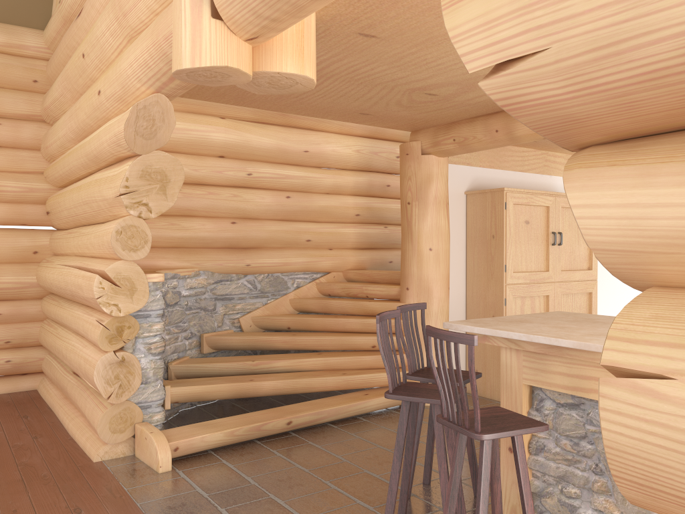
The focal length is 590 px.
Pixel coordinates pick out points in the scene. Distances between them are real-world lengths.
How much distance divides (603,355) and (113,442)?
457cm

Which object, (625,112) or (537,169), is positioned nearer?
(625,112)

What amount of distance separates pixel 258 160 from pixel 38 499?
13.7ft

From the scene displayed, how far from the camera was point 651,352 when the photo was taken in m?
1.08

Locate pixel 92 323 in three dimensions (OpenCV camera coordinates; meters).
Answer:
(-2.12, 0.56, 5.02)

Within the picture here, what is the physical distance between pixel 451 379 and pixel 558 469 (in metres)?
0.95

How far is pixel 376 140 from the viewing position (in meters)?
7.88

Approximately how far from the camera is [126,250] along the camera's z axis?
4768 millimetres

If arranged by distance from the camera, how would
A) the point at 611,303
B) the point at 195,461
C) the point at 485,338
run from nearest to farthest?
1. the point at 485,338
2. the point at 195,461
3. the point at 611,303

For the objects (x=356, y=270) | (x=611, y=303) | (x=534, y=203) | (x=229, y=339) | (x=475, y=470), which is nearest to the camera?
(x=475, y=470)

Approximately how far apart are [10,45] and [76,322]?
374 centimetres

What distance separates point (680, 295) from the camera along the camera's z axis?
1166mm

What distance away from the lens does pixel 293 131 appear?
716 cm

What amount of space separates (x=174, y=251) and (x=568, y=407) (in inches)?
177

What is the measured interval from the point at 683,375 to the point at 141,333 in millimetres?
4599

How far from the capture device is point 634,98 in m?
1.15

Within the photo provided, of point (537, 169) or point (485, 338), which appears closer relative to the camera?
point (485, 338)

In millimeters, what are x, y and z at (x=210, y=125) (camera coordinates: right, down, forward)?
(-1442, -1435, 6477)

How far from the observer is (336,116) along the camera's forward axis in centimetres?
592

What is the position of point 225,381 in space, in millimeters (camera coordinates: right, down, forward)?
(-1117, 1181, 5646)

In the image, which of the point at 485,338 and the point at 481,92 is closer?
the point at 485,338

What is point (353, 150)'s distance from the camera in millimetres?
7530

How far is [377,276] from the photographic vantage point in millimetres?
7214
